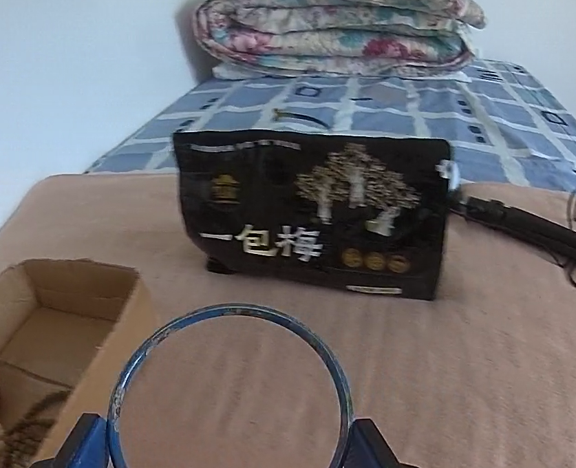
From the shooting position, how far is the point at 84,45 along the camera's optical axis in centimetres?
70.7

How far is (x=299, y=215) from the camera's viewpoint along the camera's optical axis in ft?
1.19

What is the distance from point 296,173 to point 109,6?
71.7cm

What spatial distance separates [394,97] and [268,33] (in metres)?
0.38

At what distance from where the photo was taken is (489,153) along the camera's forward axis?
2.128 feet

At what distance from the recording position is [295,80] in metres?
1.06

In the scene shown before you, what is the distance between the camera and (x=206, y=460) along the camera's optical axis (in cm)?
25.0

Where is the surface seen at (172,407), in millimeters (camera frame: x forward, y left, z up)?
(288, 85, -129)

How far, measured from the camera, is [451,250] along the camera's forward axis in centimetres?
42.2

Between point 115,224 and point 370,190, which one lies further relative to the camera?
point 115,224

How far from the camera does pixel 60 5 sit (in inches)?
24.62

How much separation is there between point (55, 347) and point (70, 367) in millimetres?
35

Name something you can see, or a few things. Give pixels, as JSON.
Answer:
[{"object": "thin dark blue metal bangle", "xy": [230, 422]}]

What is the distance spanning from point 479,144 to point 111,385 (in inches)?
26.79

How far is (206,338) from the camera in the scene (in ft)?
1.14

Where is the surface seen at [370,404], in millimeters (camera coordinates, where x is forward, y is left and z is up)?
(281, -62, -118)

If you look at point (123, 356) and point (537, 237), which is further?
point (537, 237)

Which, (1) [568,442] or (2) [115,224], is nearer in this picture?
(1) [568,442]
